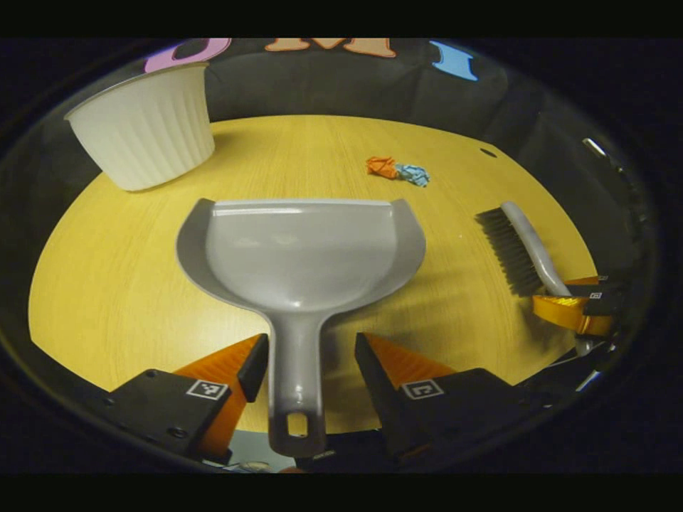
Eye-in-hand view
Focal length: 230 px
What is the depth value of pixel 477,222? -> 24.5 cm
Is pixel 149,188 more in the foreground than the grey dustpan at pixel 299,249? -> no
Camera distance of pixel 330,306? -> 15.6 cm
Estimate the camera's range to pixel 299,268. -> 17.3 cm
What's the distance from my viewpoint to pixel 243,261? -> 16.9 cm
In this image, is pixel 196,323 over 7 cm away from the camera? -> yes
